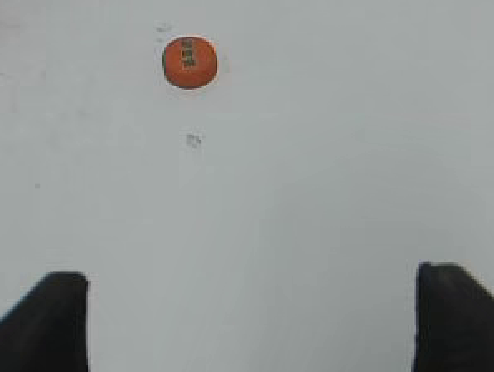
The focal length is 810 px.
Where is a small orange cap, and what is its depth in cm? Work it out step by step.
Location: (189, 60)
Endpoints: (163, 63), (216, 63)
Span in the image = 216 - 163 = 53 px
True span ≈ 2.8 cm
Depth = focal length · true span / span in the image = 810 · 2.8 / 53 = 42.8 cm
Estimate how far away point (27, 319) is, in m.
0.099
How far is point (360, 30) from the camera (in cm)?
46.7
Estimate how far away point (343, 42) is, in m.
0.462
